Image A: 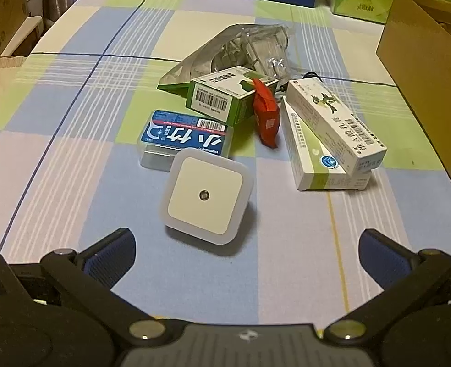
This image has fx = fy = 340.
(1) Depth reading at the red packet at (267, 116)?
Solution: Close to 0.324 meters.
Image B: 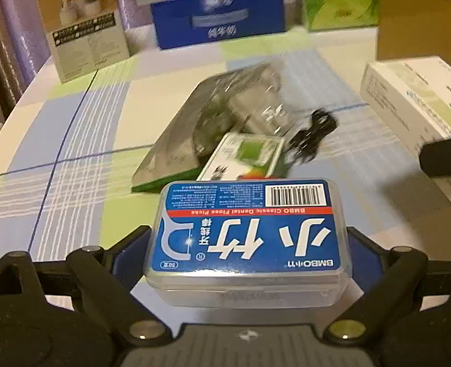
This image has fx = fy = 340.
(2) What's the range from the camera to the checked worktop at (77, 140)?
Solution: The camera is 0.389 meters from the checked worktop at (77, 140).
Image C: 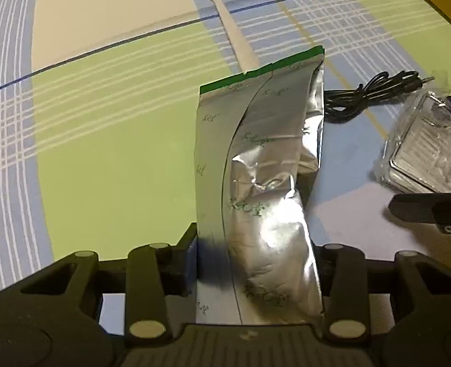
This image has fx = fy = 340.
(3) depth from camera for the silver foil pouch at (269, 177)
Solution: Maybe 0.108 meters.
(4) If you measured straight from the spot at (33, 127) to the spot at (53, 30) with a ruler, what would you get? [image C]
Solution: About 0.101 meters.
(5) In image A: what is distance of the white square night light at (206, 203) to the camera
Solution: The depth is 0.258 meters.
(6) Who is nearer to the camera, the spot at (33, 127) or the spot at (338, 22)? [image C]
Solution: The spot at (33, 127).
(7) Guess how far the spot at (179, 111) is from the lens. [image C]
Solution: I'd say 0.216 meters.
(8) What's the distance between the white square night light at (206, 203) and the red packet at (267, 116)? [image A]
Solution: Roughly 0.117 meters in a straight line.
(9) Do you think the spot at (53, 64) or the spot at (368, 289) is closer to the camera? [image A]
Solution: The spot at (368, 289) sits closer.
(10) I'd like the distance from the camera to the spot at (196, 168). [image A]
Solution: Approximately 0.262 meters.
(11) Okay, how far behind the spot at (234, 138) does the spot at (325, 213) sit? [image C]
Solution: Around 0.072 meters, I think.
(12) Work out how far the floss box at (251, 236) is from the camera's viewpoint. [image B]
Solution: The floss box at (251, 236) sits about 0.133 meters away.
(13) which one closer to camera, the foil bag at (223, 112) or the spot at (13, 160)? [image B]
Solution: The foil bag at (223, 112), I think.
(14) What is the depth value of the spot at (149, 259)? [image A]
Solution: Approximately 0.264 meters.
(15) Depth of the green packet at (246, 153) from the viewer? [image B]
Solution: Somewhere near 0.282 meters.
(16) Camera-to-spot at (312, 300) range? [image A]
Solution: Close to 0.250 meters.
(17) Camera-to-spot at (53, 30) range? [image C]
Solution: It's 0.249 meters away.
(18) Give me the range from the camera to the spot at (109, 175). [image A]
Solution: The camera is 0.314 meters from the spot at (109, 175).
